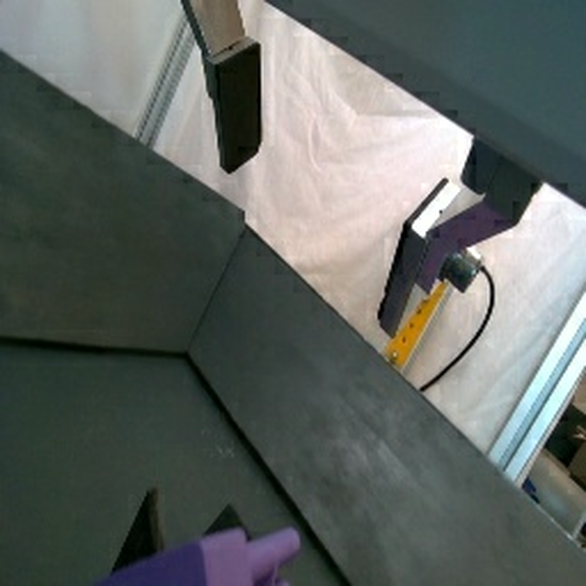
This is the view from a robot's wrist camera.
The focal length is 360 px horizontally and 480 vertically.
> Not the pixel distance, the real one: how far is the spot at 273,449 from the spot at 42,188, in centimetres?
32.3 cm
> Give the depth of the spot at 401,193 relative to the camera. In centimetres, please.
60.9 cm
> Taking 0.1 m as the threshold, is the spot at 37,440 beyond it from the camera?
yes
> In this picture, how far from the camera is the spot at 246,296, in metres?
0.552 m
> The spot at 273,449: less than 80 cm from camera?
yes
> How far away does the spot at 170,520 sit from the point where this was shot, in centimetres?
29.2 cm
